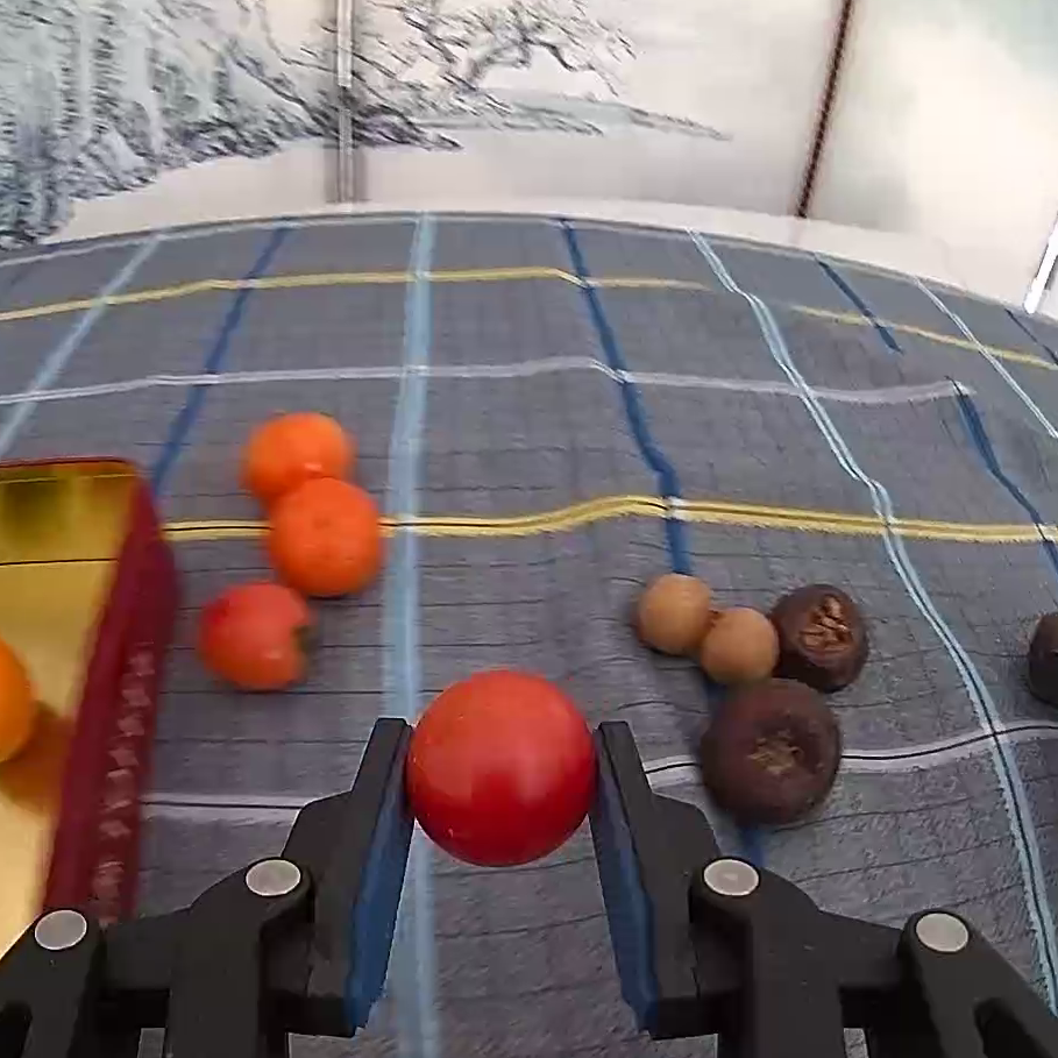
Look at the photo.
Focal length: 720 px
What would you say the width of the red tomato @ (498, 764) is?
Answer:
Roughly 2.8cm.
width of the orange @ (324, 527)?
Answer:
Roughly 3.5cm.
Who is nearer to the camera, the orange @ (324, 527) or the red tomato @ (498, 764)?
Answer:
The red tomato is closer to the camera.
